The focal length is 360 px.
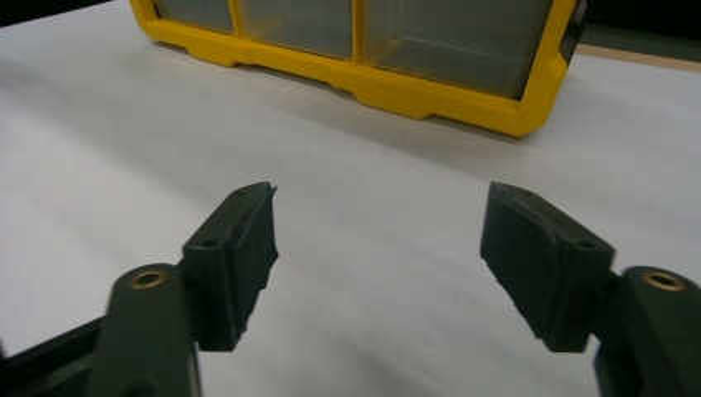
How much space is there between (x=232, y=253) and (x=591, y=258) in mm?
70

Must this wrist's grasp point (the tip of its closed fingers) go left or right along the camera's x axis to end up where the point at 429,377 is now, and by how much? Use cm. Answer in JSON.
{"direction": "right", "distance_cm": 1.9}

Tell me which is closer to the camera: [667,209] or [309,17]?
[667,209]

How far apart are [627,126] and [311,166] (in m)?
0.221

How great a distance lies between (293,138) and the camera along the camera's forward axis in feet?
0.796

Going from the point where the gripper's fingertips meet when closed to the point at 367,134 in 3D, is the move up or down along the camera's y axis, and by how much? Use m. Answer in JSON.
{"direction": "up", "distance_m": 0.050}

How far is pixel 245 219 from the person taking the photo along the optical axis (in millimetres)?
82

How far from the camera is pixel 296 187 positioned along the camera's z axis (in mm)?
205

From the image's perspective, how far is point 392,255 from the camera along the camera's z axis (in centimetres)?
16.8

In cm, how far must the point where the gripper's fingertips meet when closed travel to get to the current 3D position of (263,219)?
3.7

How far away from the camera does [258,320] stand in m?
0.144

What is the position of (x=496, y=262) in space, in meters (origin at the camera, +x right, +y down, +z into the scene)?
(0.040, 0.017, 0.096)

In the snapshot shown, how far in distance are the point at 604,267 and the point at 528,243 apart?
1.6 cm

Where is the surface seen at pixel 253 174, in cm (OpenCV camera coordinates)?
(-5.7, -1.4, 21.3)

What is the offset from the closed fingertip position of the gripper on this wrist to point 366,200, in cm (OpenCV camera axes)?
(0.0, -0.5, 8.3)

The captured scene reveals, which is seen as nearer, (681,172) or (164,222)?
(164,222)

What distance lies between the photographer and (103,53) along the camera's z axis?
360mm

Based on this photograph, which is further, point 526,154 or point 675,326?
point 526,154

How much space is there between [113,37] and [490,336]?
47.2cm

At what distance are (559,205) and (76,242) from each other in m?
0.247

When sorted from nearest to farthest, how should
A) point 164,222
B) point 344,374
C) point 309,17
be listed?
point 344,374
point 164,222
point 309,17

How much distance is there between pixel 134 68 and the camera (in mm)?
332

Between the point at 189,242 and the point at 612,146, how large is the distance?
10.31 inches

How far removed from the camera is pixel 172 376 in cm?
4.7

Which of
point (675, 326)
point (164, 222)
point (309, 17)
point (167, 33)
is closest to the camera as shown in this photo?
point (675, 326)

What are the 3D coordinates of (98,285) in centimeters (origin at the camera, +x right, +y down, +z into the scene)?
(-11.0, 3.8, 15.6)

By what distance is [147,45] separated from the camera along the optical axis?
0.377 metres
